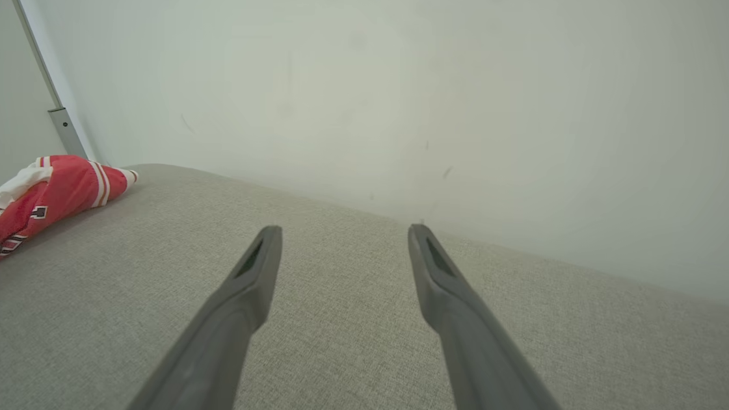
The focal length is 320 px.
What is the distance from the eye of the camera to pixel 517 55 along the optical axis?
0.354 m

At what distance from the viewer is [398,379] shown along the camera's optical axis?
0.580ft

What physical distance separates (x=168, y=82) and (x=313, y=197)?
0.392 metres

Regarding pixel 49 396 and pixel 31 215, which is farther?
pixel 31 215

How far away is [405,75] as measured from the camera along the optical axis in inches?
16.49

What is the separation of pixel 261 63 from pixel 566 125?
1.466 feet

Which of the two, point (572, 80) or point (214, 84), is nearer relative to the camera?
point (572, 80)

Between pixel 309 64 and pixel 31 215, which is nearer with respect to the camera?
pixel 31 215

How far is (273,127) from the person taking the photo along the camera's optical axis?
0.560 metres

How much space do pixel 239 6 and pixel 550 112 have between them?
46.8 centimetres

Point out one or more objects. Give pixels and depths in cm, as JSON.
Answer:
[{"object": "plain pale wall", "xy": [395, 65], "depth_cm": 41.9}]

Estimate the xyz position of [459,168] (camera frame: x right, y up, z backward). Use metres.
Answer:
(0.130, 0.050, -0.442)

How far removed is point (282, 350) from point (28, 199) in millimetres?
308

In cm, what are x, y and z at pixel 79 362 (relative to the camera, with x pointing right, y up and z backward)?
(-17.0, -9.4, -18.0)

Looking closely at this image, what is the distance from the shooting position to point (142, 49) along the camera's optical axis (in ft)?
2.061

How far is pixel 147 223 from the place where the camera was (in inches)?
12.32

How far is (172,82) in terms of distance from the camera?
2.063ft

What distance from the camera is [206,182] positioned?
411 mm
